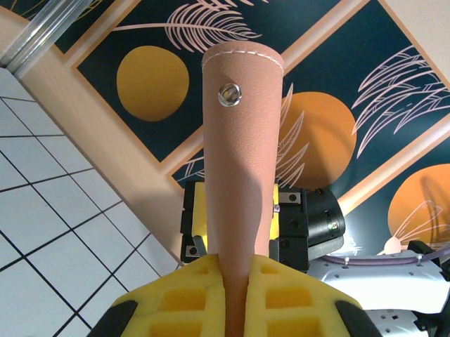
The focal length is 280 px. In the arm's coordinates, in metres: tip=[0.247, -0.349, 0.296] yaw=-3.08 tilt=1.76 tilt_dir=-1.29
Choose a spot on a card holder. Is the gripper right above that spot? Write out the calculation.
Card holder: at (242, 140)
Going straight down, the gripper lands at: (227, 271)
Gap right in the picture ≈ -0.030 m (measured in the arm's xy plane; from this camera angle, the point appears right of the landing spot)
Gap up in the picture ≈ -0.006 m (measured in the arm's xy plane; from this camera angle, the point appears above the landing spot)
Picture right, in the arm's axes = (cos(yaw), sin(yaw)) = (cos(-3.08), sin(-3.08)) = (-0.998, -0.062)
Picture up, in the arm's axes = (-sin(yaw), cos(yaw)) = (0.062, -0.998)
Move = gap right × picture right + gap up × picture up = -0.030 × (-0.998, -0.062) + (-0.006) × (0.062, -0.998) = (0.030, 0.008) m
Goal = tip + move = (0.247, -0.349) + (0.030, 0.008) = (0.277, -0.341) m
Length of the move = √(0.030² + 0.008²) = 0.031 m
Lined up (within 0.02 m)? 0.031 ≥ 0.02, so no
